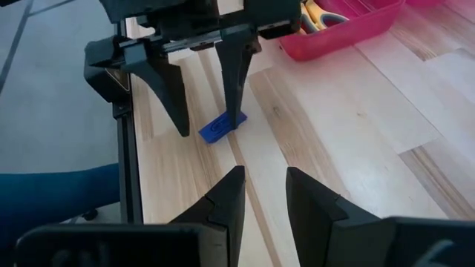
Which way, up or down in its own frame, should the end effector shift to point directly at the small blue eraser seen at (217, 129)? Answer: Down.
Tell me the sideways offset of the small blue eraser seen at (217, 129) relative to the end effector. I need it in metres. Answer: 0.036 metres to the left.
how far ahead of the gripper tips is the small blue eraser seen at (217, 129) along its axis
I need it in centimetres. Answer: 14.2 centimetres.
